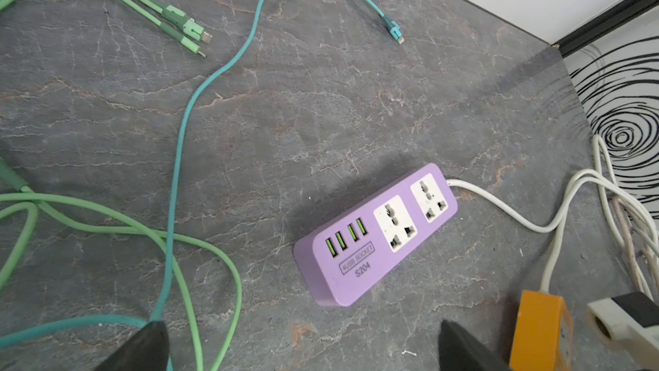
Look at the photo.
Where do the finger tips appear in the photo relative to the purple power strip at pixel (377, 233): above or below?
below
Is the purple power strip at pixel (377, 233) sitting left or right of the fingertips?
right
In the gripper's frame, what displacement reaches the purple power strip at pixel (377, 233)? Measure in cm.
right by 5.9, down by 5.6 and forward by 11.7
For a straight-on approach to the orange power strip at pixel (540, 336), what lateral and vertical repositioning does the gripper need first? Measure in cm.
right by 21.2 and down by 15.3
